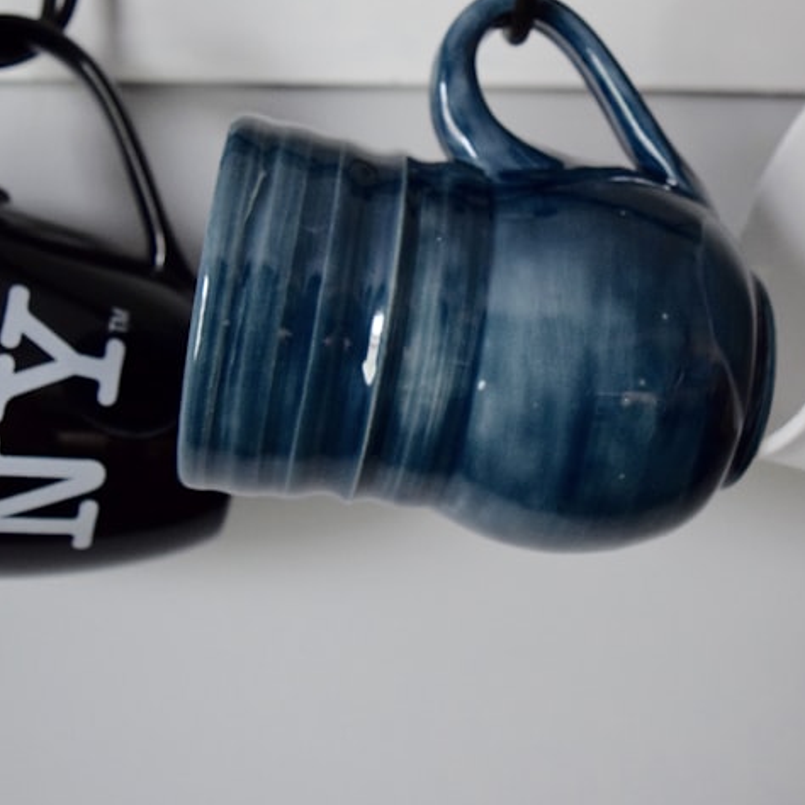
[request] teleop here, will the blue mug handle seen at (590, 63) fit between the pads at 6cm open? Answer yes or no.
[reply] Yes
